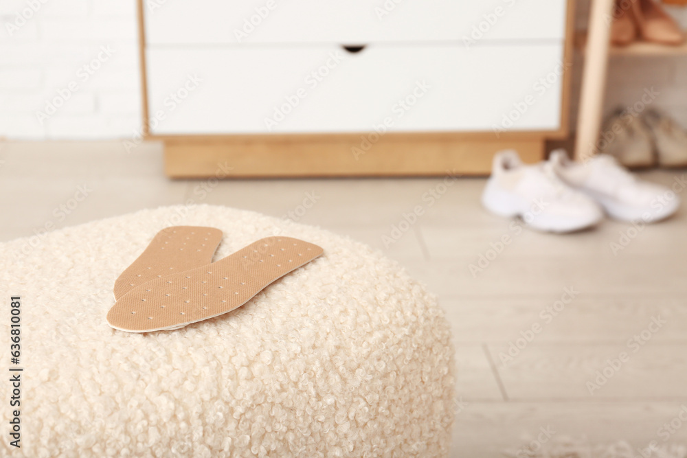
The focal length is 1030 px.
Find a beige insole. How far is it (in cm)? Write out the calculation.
Location: (210, 286)
Endpoints: (109, 323), (319, 247)
Span in pixels = √((319 - 109)² + (323 - 247)²) = 223 px
True span ≈ 23.7 cm
Depth = focal length · true span / span in pixels = 1030 · 23.7 / 223 = 109.5 cm
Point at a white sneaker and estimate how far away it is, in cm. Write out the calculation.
Location: (616, 188)
Endpoints: (549, 159), (672, 213)
Span in pixels = √((672 - 549)² + (213 - 159)²) = 134 px
True span ≈ 24.4 cm
Depth = focal length · true span / span in pixels = 1030 · 24.4 / 134 = 187.6 cm
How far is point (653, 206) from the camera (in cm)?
183.3
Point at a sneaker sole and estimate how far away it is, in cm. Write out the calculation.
Location: (525, 209)
Endpoints: (481, 198), (594, 225)
Span in pixels = √((594 - 481)² + (225 - 198)²) = 116 px
True span ≈ 20.8 cm
Depth = focal length · true span / span in pixels = 1030 · 20.8 / 116 = 184.7 cm
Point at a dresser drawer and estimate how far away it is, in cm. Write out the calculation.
Location: (353, 87)
Endpoints: (150, 90), (559, 87)
Span in pixels = √((559 - 150)² + (90 - 87)²) = 409 px
True span ≈ 77.9 cm
Depth = focal length · true span / span in pixels = 1030 · 77.9 / 409 = 196.2 cm
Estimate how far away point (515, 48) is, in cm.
194.8
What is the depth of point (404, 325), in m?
1.104
